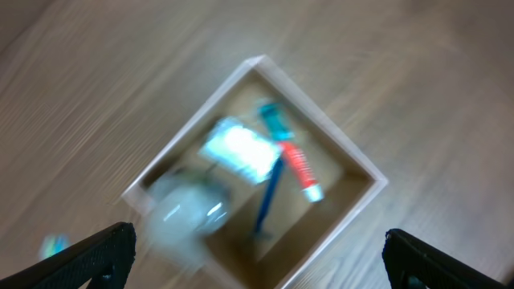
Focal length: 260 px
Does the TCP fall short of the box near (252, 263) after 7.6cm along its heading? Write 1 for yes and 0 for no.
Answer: 1
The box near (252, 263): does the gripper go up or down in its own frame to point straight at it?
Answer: down
